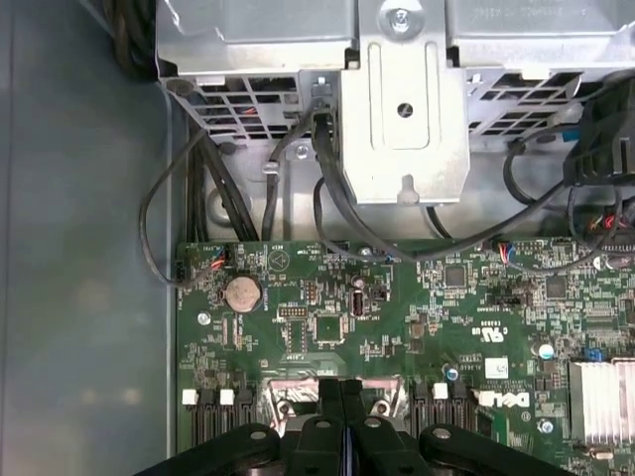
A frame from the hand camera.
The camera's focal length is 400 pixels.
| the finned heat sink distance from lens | 8.4 inches |
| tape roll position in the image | can't see any tape roll |
